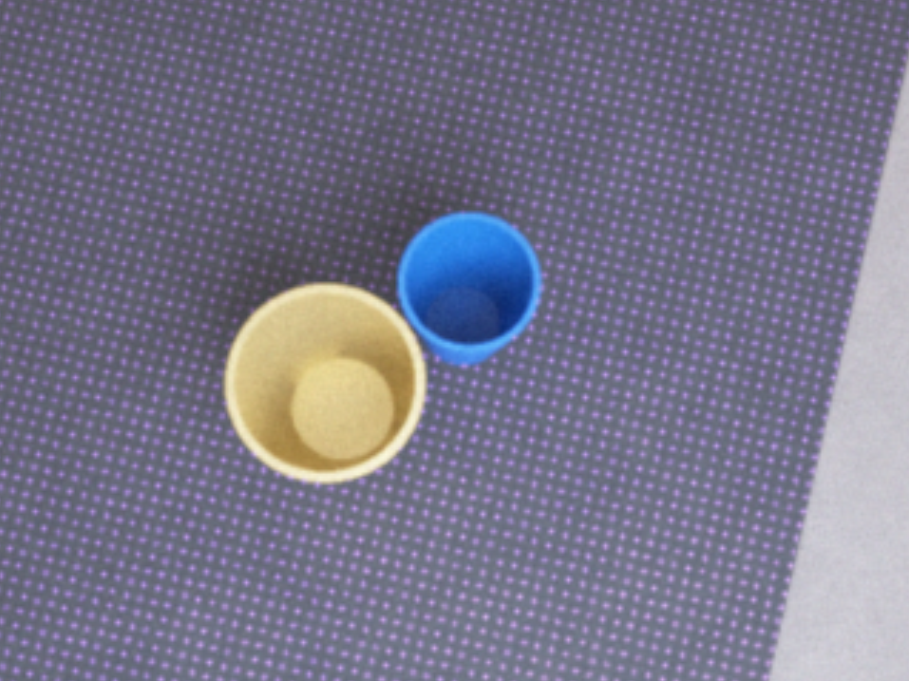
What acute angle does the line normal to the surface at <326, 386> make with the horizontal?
About 90°.
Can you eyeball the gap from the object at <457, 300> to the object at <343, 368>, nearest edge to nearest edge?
About 5 millimetres.
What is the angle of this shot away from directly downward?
About 12°.
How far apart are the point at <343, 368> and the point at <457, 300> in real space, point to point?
About 82 millimetres.
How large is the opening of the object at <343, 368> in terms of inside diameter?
About 92 millimetres.
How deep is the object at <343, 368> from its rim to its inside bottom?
About 103 millimetres.
